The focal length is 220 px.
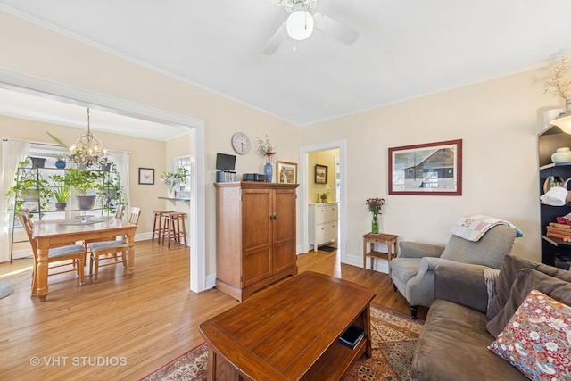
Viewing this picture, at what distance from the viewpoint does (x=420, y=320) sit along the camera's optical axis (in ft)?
6.84

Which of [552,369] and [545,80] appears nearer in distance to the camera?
[552,369]

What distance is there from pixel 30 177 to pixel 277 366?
217 inches

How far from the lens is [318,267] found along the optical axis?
11.8ft

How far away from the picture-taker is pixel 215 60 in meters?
2.21

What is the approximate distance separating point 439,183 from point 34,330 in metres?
4.56

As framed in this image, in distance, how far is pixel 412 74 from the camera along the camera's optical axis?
8.10 feet

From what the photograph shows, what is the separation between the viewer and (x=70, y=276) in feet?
10.4

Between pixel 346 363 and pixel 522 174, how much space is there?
2.70 metres

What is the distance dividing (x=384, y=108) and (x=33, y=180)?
611 centimetres

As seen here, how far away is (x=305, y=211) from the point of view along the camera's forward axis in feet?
14.2

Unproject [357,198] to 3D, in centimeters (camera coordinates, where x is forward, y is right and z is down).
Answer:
(357, 118, 13)

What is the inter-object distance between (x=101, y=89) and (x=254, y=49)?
4.83 feet

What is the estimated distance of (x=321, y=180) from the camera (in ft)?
16.7

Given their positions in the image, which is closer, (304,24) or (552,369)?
(552,369)

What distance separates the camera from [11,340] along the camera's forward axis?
5.93 feet

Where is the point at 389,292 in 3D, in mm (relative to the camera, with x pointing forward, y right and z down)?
(2691, 1286, 1258)

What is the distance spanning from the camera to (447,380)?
0.97m

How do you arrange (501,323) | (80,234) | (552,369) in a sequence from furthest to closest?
1. (80,234)
2. (501,323)
3. (552,369)

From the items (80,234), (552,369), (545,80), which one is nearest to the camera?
(552,369)

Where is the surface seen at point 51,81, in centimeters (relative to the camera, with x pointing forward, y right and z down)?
(178, -192, -89)

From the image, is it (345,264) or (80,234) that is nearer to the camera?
(80,234)

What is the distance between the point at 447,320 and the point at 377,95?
268cm
